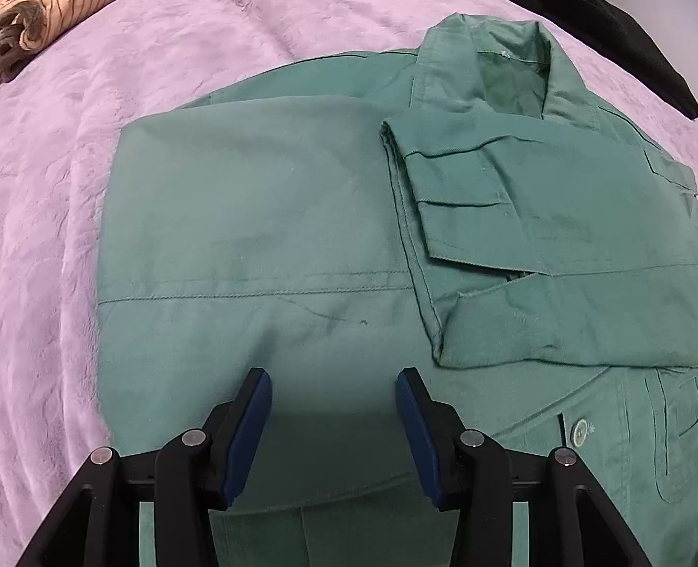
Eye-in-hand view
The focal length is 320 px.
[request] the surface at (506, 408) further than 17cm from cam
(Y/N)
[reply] N
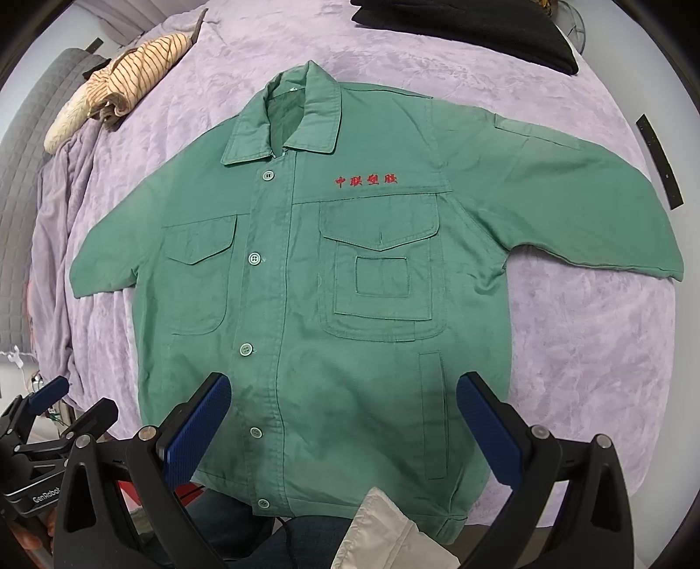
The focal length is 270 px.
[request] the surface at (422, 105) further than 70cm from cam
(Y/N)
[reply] N
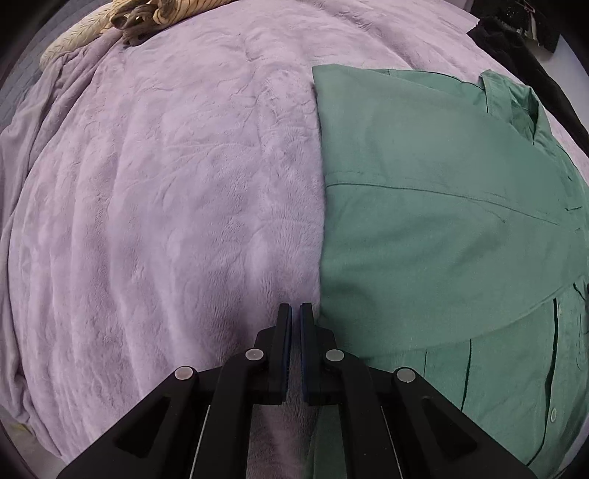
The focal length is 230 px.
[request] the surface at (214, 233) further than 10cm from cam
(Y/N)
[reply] Y
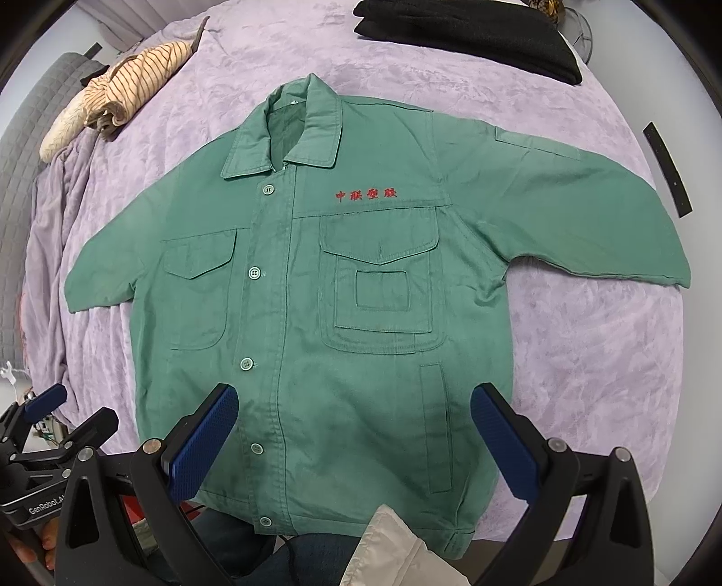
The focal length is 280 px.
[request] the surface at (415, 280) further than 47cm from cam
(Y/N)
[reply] N
